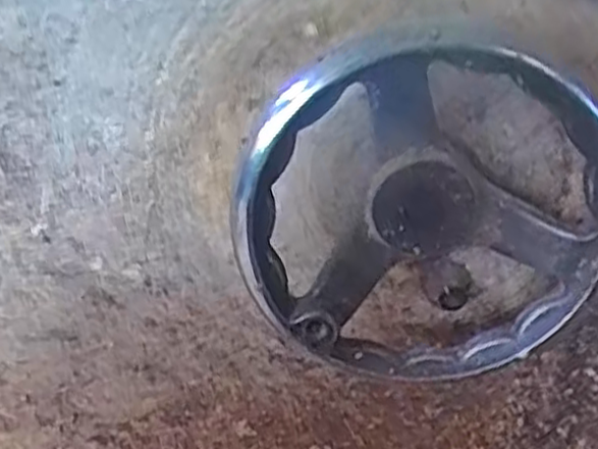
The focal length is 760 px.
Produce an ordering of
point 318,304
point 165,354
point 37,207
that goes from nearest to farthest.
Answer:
point 318,304, point 37,207, point 165,354

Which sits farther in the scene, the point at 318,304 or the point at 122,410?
the point at 122,410

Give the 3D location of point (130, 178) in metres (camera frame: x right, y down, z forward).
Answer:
(-0.081, -0.022, 0.364)

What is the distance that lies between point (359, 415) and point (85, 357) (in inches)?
6.21

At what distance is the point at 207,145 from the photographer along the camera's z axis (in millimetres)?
352

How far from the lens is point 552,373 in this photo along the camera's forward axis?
412 mm

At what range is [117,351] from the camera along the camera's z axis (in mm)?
417

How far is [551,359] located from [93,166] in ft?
0.847

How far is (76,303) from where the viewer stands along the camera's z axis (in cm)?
40.4

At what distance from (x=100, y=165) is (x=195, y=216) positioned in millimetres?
52

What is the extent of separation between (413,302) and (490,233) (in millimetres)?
77

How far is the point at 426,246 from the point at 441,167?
0.038 metres

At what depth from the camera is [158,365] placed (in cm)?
42.0

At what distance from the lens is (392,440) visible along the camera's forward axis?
0.437m

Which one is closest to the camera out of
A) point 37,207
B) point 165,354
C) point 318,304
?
point 318,304

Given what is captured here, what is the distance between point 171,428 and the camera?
440mm

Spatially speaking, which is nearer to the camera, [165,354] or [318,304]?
[318,304]

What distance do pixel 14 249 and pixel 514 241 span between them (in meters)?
0.248

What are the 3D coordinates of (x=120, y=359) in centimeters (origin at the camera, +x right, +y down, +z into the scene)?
(-9.9, 7.5, 41.8)

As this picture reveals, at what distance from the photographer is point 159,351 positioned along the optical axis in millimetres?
416

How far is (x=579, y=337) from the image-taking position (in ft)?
1.320

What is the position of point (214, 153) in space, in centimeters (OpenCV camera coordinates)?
(-4.0, -3.3, 35.5)

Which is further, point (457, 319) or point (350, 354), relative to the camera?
point (457, 319)
